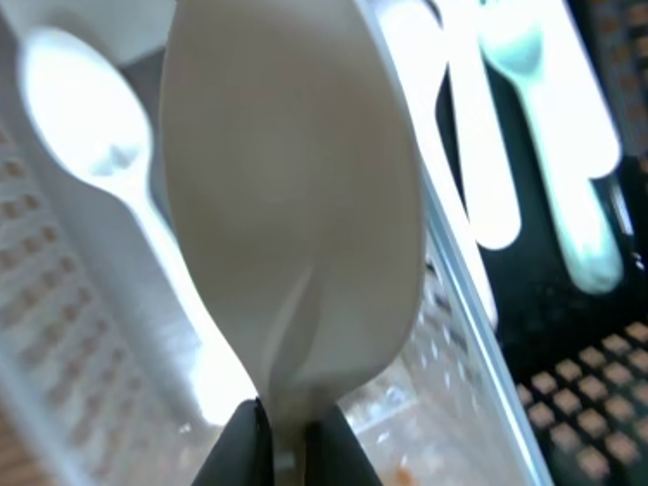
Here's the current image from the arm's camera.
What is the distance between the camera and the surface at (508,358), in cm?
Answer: 26.2 cm
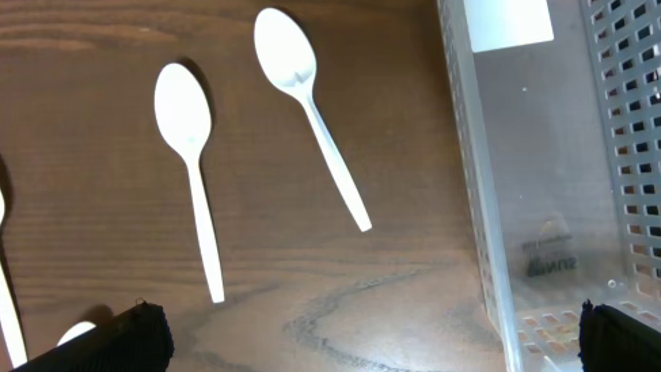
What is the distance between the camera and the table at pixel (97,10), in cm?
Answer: 33.5 cm
